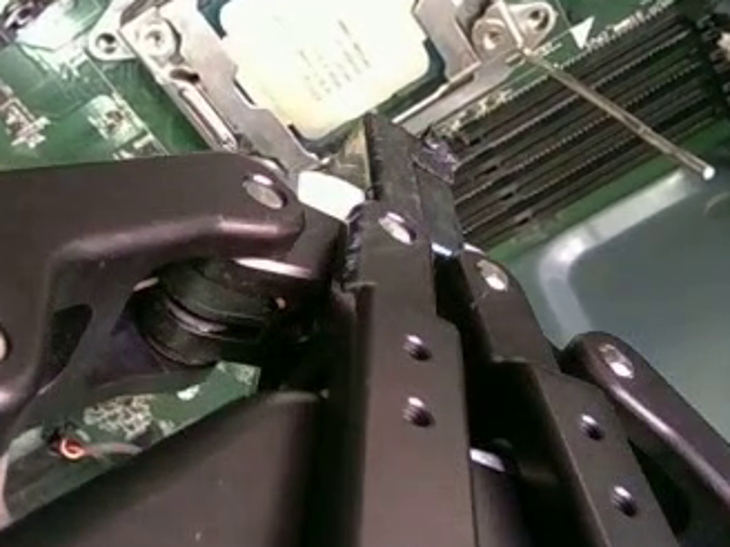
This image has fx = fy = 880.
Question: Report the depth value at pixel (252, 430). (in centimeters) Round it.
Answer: ~8 cm

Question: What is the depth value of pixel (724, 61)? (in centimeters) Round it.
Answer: ~22 cm

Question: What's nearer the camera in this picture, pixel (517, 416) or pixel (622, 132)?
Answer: pixel (517, 416)

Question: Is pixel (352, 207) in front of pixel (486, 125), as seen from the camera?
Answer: yep

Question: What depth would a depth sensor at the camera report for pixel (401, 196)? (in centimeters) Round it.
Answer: ~14 cm

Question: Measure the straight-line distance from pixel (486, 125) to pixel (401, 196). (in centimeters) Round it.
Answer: ~11 cm

